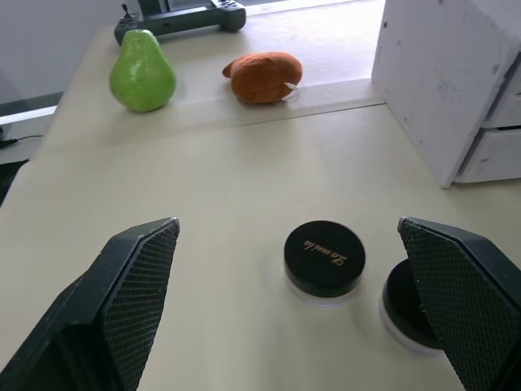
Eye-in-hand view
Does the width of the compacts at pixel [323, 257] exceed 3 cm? Yes.
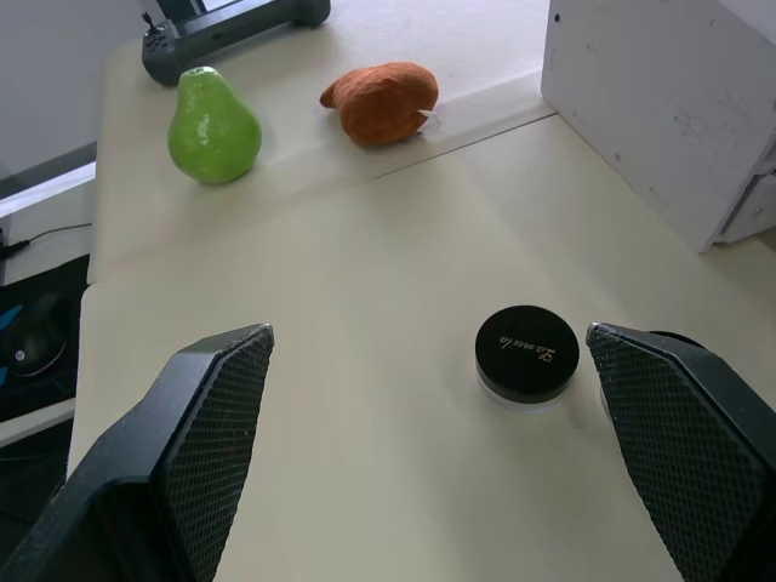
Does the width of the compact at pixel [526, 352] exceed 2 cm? Yes.
